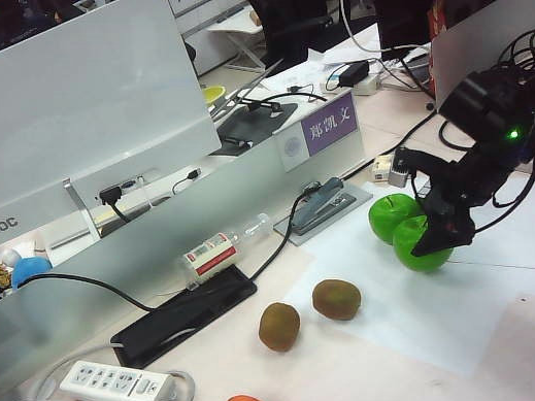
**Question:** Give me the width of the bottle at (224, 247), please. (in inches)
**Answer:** Somewhere near 2.5 in.

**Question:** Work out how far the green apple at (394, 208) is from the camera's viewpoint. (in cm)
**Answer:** About 74.6 cm from the camera.

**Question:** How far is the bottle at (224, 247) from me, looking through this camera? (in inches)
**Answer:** The camera is 33.4 in from the bottle at (224, 247).

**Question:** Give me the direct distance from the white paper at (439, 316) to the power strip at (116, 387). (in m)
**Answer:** It's about 0.476 m.

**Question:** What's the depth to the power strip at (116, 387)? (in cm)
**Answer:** I'd say 70.3 cm.

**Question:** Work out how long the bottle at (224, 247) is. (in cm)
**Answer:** Roughly 19.4 cm at its longest.

